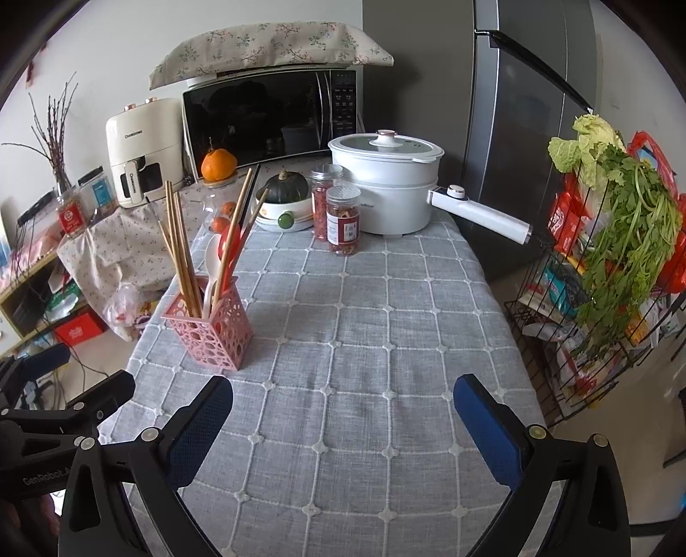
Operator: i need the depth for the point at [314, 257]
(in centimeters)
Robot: 48.0 cm.
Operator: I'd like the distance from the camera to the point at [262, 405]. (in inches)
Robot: 11.0 in.
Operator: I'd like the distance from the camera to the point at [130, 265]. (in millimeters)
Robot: 587 mm.
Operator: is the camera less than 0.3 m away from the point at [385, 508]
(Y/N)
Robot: Y.
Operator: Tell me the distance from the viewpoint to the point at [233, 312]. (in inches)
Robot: 11.7 in.
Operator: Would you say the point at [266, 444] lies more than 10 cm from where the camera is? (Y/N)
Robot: Y.
